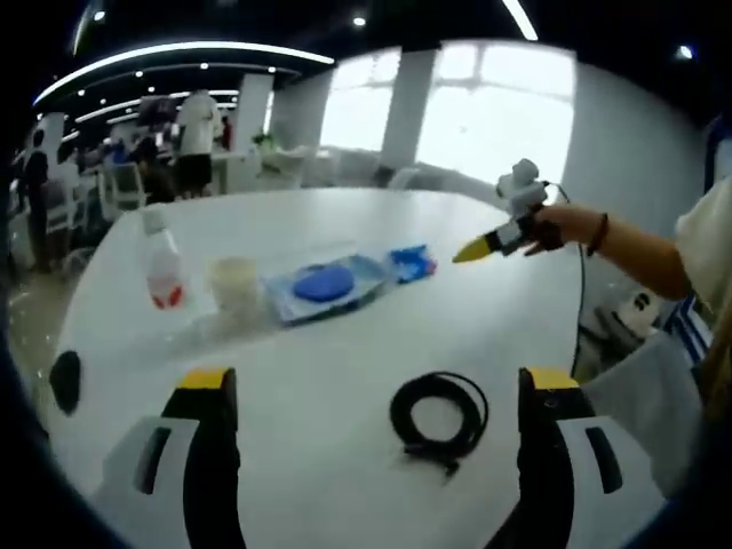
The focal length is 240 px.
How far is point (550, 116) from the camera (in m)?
1.489
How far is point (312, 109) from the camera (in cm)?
407.4
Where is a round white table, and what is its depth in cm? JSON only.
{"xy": [343, 355], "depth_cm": 29.1}
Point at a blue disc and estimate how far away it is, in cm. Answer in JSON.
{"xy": [326, 283], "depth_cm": 40.0}
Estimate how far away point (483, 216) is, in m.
1.301
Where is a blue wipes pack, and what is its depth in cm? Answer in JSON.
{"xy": [410, 263], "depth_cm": 52.3}
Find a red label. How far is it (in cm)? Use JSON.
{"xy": [173, 297], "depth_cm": 20.1}
